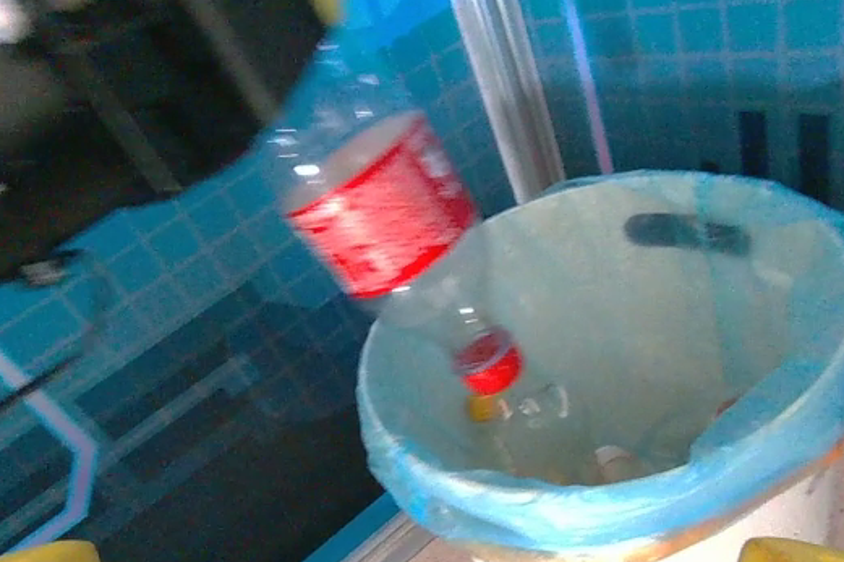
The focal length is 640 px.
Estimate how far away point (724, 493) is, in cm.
24.9
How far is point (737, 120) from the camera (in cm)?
45.8
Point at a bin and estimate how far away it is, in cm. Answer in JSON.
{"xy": [694, 305], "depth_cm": 43.8}
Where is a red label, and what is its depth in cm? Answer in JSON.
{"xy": [399, 216], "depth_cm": 23.4}
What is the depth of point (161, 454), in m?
0.565
